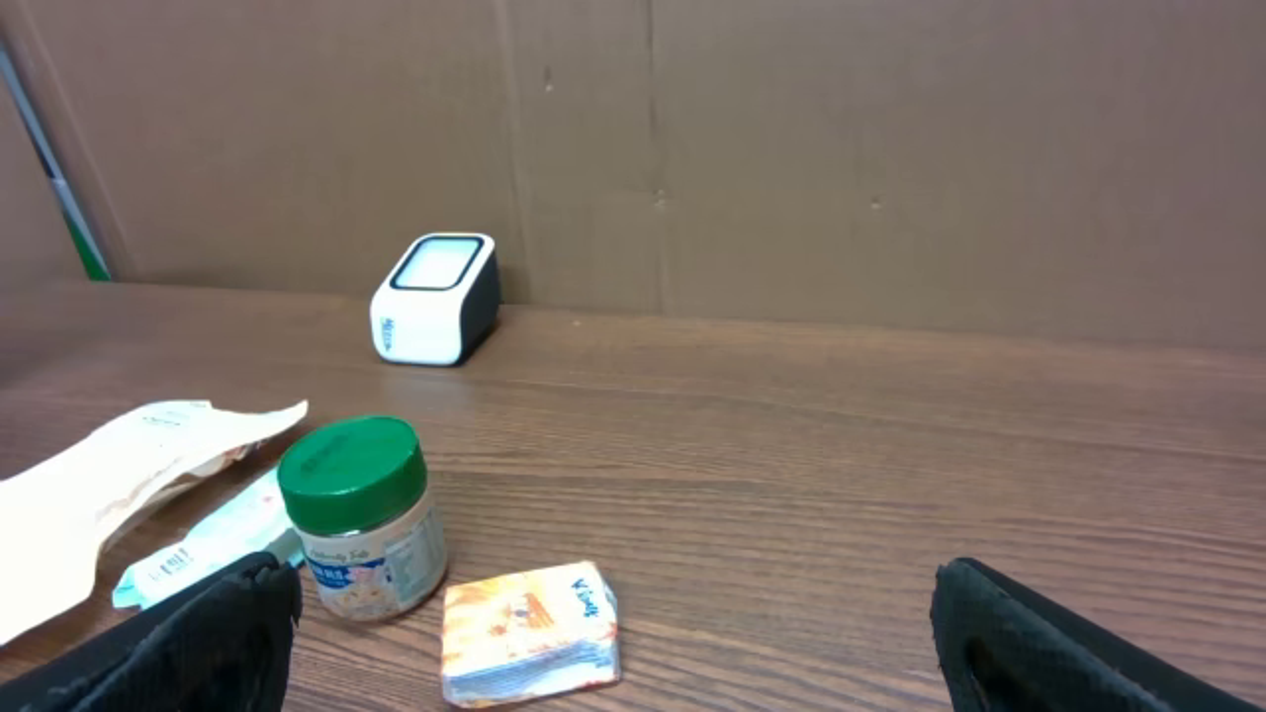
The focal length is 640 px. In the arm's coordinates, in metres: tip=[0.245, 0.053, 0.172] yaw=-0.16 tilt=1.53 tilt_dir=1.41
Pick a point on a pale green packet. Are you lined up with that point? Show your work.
Pale green packet: at (248, 527)
Going straight down, the gripper lands: below the picture
Offset right in the picture ≈ -0.222 m
Offset up in the picture ≈ 0.202 m
Picture right, in the arm's axes = (cos(yaw), sin(yaw)) = (cos(-0.16), sin(-0.16)) = (0.987, -0.159)
Picture up, in the arm's axes = (-sin(yaw), cos(yaw)) = (0.159, 0.987)
Move = offset right × picture right + offset up × picture up = -0.222 × (0.987, -0.159) + 0.202 × (0.159, 0.987) = (-0.187, 0.235) m
Goal = tip + move = (0.245, 0.053) + (-0.187, 0.235) = (0.058, 0.288) m
Distance to move = √((-0.187)² + 0.235²) = 0.300 m
Lined up (within 0.02 m)? 0.300 ≥ 0.02, so no
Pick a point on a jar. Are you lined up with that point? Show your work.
Jar: at (359, 497)
Going straight down, the gripper lands: below the picture
Offset right in the picture ≈ -0.128 m
Offset up in the picture ≈ 0.158 m
Picture right, in the arm's axes = (cos(yaw), sin(yaw)) = (cos(-0.16), sin(-0.16)) = (0.987, -0.159)
Picture up, in the arm's axes = (-sin(yaw), cos(yaw)) = (0.159, 0.987)
Move = offset right × picture right + offset up × picture up = -0.128 × (0.987, -0.159) + 0.158 × (0.159, 0.987) = (-0.101, 0.176) m
Goal = tip + move = (0.245, 0.053) + (-0.101, 0.176) = (0.144, 0.229) m
Distance to move = √((-0.101)² + 0.176²) = 0.203 m
Lined up (within 0.02 m)? 0.203 ≥ 0.02, so no
